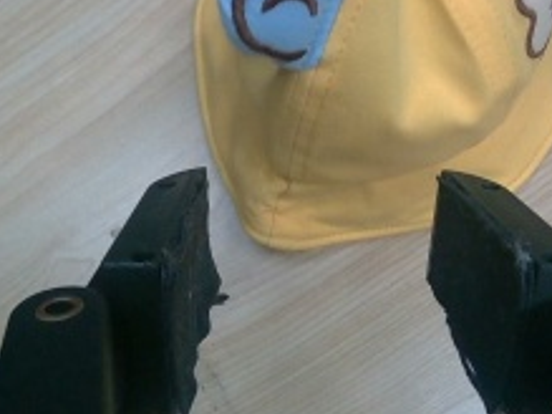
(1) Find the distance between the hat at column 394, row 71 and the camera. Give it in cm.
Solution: Around 17.7 cm
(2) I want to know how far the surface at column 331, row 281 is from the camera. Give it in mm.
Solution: Around 255 mm
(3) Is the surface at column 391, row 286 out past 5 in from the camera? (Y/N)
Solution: Y
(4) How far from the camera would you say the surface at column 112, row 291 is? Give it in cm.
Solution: Around 7.6 cm
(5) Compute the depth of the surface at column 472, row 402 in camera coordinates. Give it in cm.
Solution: Around 23.8 cm
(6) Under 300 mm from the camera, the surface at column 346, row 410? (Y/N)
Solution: Y
